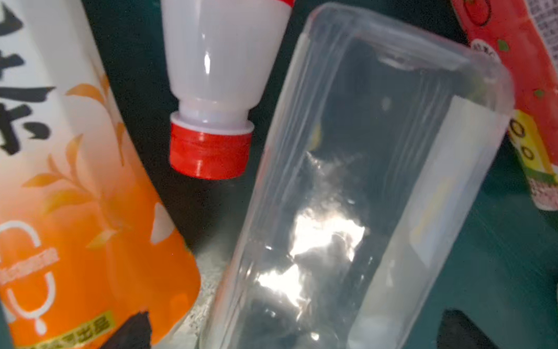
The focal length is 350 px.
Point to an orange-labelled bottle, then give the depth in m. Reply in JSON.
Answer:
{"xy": [1, 101], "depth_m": 0.102}

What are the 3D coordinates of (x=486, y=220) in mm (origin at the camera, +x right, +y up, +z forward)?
(99, -20, 168)

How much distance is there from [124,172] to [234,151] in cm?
3.6

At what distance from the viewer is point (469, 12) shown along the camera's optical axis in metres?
0.120

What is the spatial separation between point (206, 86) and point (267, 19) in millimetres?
29

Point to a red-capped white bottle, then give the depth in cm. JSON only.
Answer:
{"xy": [224, 20], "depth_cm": 10.7}

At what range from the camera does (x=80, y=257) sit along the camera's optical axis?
0.110m

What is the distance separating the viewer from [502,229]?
169 mm

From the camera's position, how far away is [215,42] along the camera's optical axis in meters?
0.110

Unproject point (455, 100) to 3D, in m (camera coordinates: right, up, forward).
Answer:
(0.044, 0.018, 0.085)

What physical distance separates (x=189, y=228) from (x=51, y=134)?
2.79 inches

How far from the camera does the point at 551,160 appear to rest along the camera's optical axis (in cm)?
12.2

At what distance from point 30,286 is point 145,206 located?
3.7 cm

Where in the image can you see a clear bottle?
(349, 189)

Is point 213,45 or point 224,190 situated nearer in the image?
point 213,45

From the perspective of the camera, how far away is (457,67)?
8.4cm

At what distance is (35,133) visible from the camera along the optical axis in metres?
0.104

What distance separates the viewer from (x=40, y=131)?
10.4 centimetres

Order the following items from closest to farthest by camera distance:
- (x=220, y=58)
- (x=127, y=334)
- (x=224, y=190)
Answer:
(x=127, y=334), (x=220, y=58), (x=224, y=190)

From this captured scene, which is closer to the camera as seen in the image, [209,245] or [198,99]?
[198,99]
